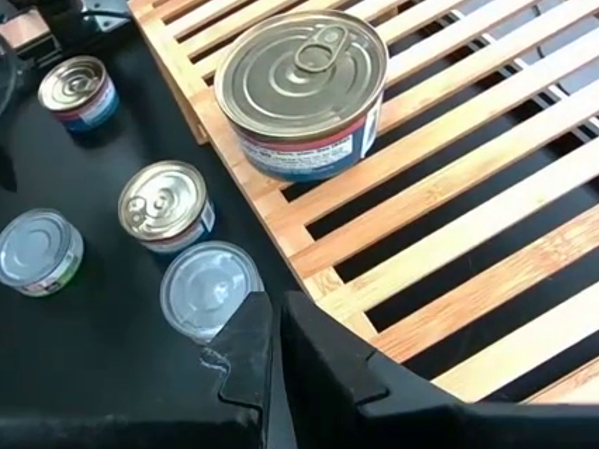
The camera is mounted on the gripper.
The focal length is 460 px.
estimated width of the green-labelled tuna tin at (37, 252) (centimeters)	8.2
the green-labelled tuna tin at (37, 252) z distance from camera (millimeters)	447
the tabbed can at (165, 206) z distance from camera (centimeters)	42.7
